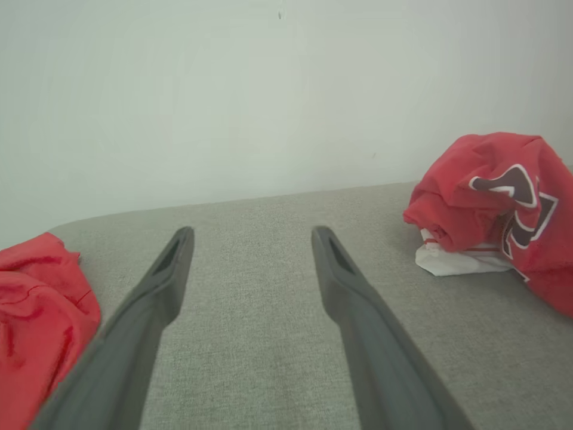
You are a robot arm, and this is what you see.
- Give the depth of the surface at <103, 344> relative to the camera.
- 5.8 centimetres
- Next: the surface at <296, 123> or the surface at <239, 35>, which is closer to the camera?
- the surface at <239, 35>
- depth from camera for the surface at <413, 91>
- 56.8 centimetres
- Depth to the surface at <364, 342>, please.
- 7.0 centimetres
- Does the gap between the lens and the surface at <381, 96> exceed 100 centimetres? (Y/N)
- N
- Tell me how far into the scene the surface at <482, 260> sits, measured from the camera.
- 27.5 centimetres
